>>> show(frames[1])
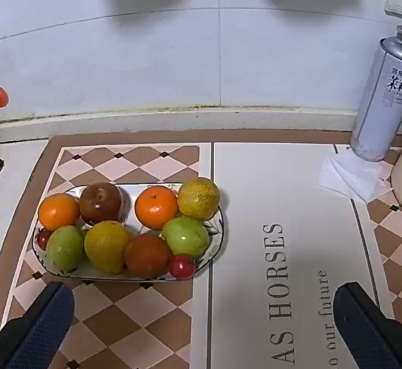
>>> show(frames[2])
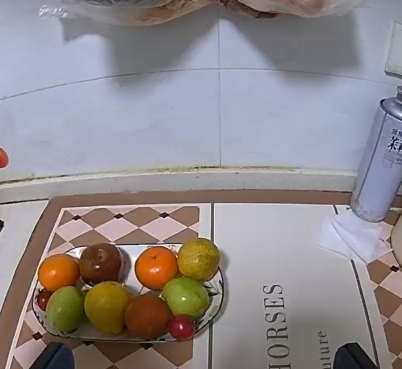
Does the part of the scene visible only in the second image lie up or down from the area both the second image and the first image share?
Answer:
up
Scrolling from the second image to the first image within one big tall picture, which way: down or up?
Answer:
down
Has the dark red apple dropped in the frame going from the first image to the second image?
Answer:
yes
